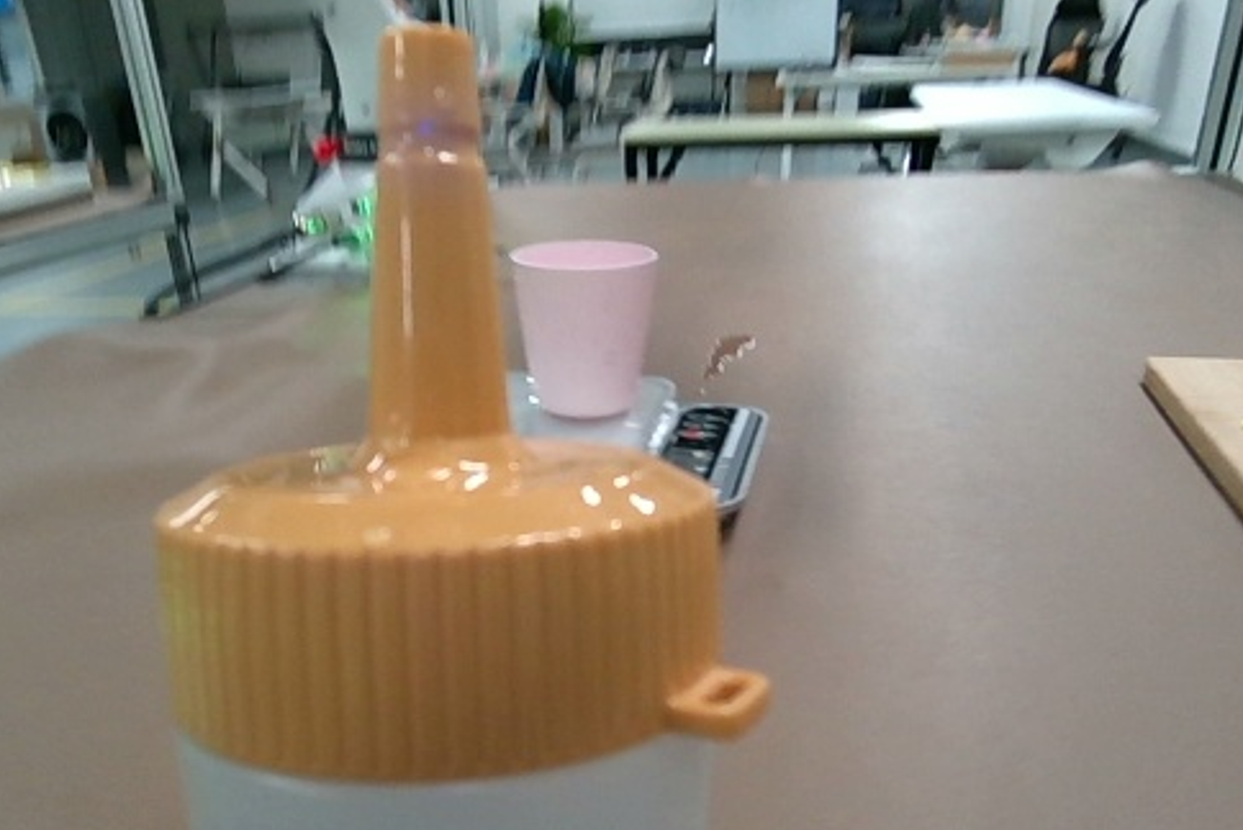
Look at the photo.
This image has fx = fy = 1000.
Q: If you ran a tape measure from the lens to each object, which of the cup or the orange cap near x=448, y=600 would give the larger reading?
a. the orange cap b. the cup
A: b. the cup
Q: First claim: the orange cap near x=448, y=600 is closer to the camera than the cup. Second claim: the cup is closer to the camera than the orange cap near x=448, y=600. Which should be accepted, the first claim or the second claim?
a. the second claim b. the first claim
A: b. the first claim
